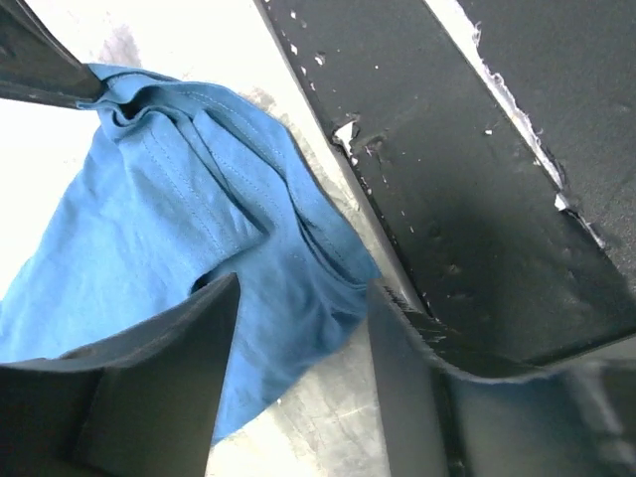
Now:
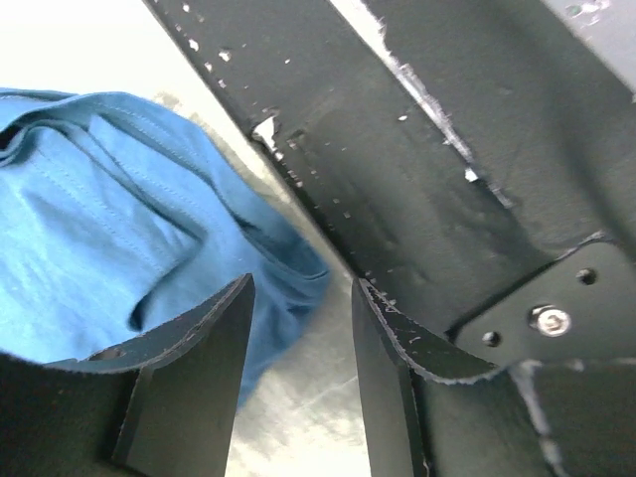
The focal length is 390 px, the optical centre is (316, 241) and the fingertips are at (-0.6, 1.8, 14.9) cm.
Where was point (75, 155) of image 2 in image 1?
[177, 141]
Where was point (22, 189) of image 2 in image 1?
[131, 164]
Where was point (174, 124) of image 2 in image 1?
[261, 122]
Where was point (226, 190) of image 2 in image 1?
[295, 188]
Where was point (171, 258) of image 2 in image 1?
[234, 245]
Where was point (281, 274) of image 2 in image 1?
[328, 278]
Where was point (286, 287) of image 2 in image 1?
[332, 292]
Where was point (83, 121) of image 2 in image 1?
[191, 112]
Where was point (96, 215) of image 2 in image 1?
[183, 195]
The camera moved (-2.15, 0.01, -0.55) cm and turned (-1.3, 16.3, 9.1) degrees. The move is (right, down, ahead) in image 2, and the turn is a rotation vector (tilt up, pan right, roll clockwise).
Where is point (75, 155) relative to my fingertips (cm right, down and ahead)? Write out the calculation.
Match in image 1: (177, 141)
Lens distortion: small
Corrected for the turn = (177, 141) rotated by (1.3, -16.3, -9.1) degrees = (14, 151)
Shift in x = 14 - 75 = -61 px
Pixels from centre = 14 - 316 = -302 px
Depth = (focal length * move right - pixels from centre * move ahead) / shift = (390 * (-2.15) - (-302) * (-0.55)) / (-61) = (-838.5 - 166.1) / (-61) = -1004.6 / (-61) = 16.5 cm
Right of the camera: about -10.4 cm
Down from the camera: about -3.6 cm
Offset = (right, down, depth) - fingertips = (-10.4, -3.6, 16.5) - (-0.6, 1.8, 14.9) = (-9.8, -5.4, 1.6) cm
If I closed now, would that point be between the fingertips? no
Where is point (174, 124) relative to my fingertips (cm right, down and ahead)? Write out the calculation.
Match in image 1: (261, 122)
Lens distortion: small
Corrected for the turn = (261, 122) rotated by (1.3, -16.3, -9.1) degrees = (118, 121)
Shift in x = 118 - 174 = -56 px
Pixels from centre = 118 - 316 = -198 px
Depth = (focal length * move right - pixels from centre * move ahead) / shift = (390 * (-2.15) - (-198) * (-0.55)) / (-56) = (-838.5 - 108.9) / (-56) = -947.4 / (-56) = 16.9 cm
Right of the camera = (x - centre x) * depth / focal length = (174 - 316) * 16.9 / 390 = -6.2 cm
Down from the camera = (y - centre y) * depth / focal length = (124 - 241) * 16.9 / 390 = -5.1 cm
Offset = (right, down, depth) - fingertips = (-6.2, -5.1, 16.9) - (-0.6, 1.8, 14.9) = (-5.6, -6.9, 2.0) cm
If I closed now, would that point be between the fingertips? no
